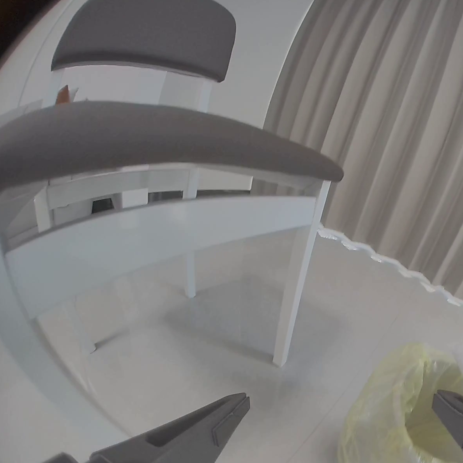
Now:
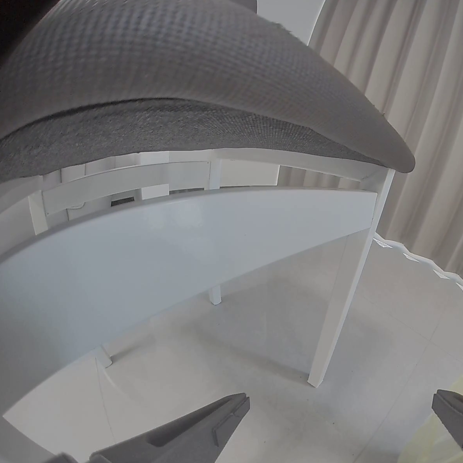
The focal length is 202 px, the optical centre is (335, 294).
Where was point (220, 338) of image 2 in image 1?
[194, 326]
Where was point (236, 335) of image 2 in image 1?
[209, 324]
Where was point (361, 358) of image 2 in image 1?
[322, 343]
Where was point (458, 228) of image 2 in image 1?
[419, 230]
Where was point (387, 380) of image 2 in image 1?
[346, 362]
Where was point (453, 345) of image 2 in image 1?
[411, 334]
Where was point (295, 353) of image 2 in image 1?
[262, 339]
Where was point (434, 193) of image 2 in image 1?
[397, 198]
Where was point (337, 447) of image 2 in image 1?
[298, 418]
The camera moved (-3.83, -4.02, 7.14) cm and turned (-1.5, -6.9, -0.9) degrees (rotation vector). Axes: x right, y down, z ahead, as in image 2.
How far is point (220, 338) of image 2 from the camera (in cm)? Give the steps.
In image 1: (194, 326)
Lens distortion: too large to triangulate
Estimated depth ≈ 45.5 cm
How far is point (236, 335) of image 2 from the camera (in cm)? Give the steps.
In image 1: (209, 324)
Lens distortion: too large to triangulate
Estimated depth ≈ 47.7 cm
